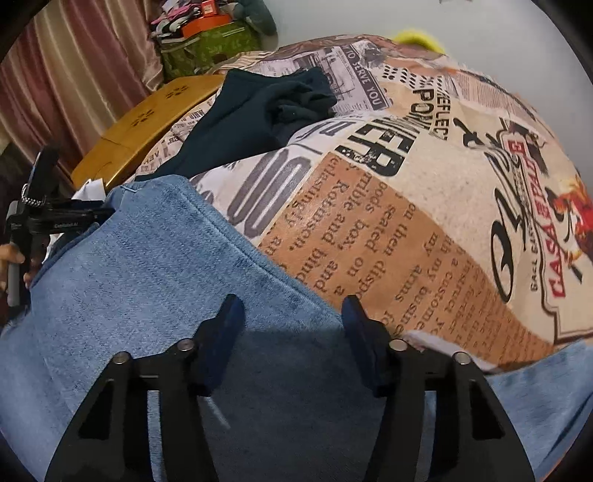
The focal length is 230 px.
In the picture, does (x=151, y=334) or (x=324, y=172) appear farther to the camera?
(x=324, y=172)

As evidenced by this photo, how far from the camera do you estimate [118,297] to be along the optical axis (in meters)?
0.10

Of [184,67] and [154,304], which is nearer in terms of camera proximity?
[154,304]

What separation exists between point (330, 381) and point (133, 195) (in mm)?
167

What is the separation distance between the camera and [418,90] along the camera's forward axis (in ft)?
0.90

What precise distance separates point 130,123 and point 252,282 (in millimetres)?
681

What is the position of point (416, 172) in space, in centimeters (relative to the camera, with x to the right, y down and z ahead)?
(8.1, -4.7, 12.6)

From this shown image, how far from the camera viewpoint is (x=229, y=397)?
92mm

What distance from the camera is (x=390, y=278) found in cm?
11.3

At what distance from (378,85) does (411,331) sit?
0.39 meters

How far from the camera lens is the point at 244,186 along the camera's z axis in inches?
5.23

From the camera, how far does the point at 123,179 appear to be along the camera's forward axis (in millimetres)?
387

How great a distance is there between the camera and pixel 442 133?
233 mm

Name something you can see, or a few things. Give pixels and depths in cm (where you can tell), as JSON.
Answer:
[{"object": "newspaper-print bedspread", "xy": [426, 208], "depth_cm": 12.0}, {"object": "curtain", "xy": [82, 74]}]

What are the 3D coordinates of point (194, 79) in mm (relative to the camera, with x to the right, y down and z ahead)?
(-312, -541, 550)

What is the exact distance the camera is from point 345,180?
12.6 centimetres

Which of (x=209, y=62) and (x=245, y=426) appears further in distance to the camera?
(x=209, y=62)

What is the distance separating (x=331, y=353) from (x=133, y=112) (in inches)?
32.28
